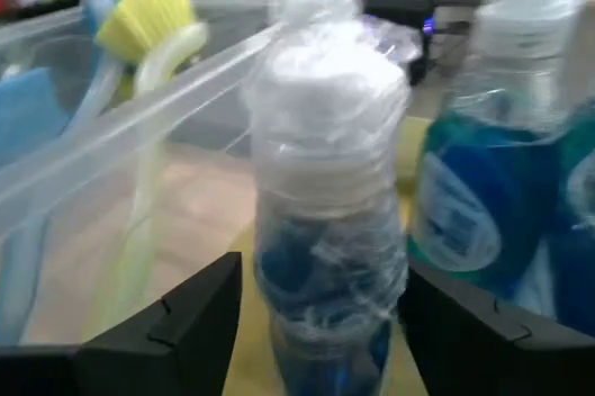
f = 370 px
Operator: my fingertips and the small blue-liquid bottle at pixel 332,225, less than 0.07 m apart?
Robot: yes
